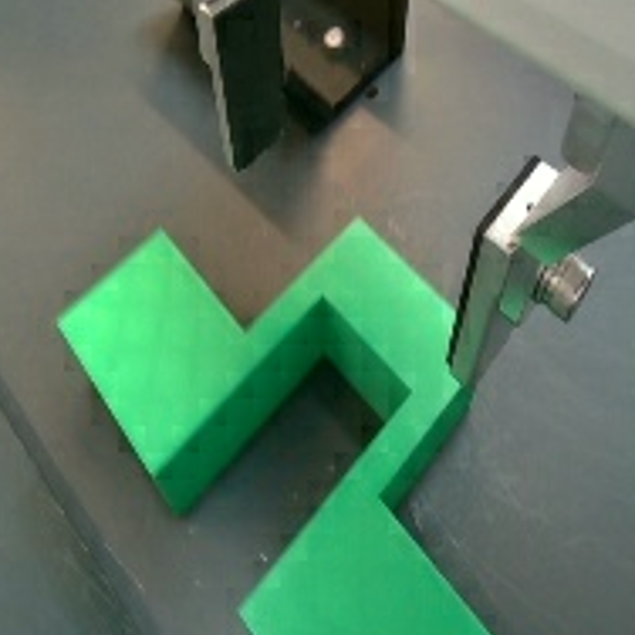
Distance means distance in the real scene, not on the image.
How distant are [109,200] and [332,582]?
176 mm

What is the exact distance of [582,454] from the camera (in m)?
0.19

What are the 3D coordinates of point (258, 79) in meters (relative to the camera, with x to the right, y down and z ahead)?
(-0.018, -0.055, 0.166)

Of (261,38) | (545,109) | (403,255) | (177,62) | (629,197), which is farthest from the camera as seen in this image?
(177,62)

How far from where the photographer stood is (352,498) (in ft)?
0.50

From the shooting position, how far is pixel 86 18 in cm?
31.6

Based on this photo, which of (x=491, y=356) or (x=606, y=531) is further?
(x=606, y=531)

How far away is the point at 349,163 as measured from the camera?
0.836ft

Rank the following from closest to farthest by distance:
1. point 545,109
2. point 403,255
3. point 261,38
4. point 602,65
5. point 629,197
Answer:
point 602,65, point 629,197, point 261,38, point 403,255, point 545,109

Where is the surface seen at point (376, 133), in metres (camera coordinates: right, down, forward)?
(0.029, -0.068, 0.263)

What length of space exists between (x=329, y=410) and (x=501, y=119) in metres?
0.15

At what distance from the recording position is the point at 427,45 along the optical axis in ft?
0.95

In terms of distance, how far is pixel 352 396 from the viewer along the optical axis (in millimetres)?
201

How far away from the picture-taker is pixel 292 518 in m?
0.18

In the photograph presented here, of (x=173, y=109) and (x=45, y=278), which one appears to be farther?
(x=173, y=109)

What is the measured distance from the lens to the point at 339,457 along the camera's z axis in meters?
0.19

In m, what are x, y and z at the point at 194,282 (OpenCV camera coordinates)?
(-0.044, -0.009, 0.189)

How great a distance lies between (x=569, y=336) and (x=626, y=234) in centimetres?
5.2

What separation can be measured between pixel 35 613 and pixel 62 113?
0.20 meters

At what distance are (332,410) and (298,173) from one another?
0.10 m

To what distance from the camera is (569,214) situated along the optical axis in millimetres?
100

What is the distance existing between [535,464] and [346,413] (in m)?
0.07

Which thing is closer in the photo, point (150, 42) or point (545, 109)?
point (545, 109)
